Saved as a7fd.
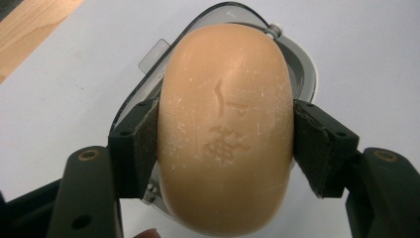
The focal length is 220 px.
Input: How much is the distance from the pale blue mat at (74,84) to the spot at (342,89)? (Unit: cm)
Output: 22.2 centimeters.
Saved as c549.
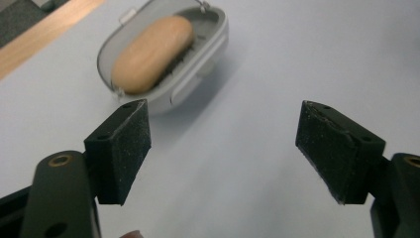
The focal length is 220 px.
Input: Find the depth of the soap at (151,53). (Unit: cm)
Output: 18.1 centimeters.
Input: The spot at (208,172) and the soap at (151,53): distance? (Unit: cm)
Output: 12.0 centimeters.
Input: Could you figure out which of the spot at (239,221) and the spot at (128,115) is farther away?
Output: The spot at (239,221).
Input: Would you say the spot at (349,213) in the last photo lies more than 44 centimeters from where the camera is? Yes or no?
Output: No.
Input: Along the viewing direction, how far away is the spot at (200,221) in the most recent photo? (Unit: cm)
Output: 19.6 centimeters.
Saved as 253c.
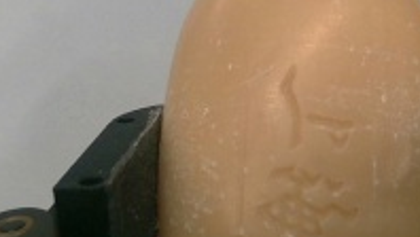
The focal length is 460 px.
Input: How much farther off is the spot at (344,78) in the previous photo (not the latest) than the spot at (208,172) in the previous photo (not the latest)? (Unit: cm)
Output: 3.3 centimeters.
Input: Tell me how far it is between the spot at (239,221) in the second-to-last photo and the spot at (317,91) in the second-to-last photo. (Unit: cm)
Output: 16.0 centimeters.
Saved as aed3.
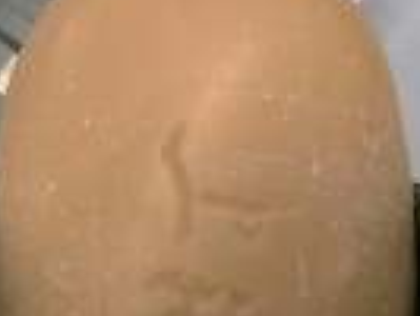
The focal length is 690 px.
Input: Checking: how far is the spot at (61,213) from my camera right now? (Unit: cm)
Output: 7.7 centimeters.
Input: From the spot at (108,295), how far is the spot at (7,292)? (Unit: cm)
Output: 1.3 centimeters.
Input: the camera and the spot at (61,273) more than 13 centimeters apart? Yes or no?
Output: No.
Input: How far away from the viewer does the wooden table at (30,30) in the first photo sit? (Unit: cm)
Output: 19.6 centimeters.
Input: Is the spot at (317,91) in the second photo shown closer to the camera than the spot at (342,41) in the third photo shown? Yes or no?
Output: No.
